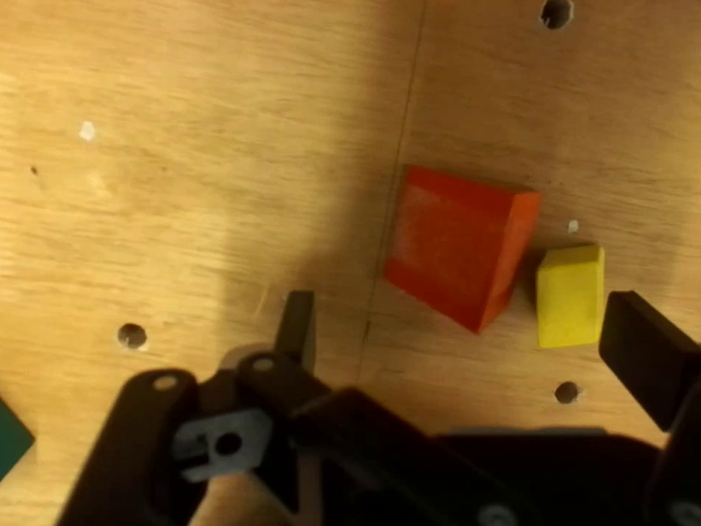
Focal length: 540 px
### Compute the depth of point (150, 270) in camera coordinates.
18.1 centimetres.

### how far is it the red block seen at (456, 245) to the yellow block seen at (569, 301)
4.5 centimetres.

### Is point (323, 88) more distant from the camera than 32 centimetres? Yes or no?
No.

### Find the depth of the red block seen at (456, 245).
15.5 centimetres.

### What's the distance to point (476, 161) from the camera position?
17.6 centimetres.

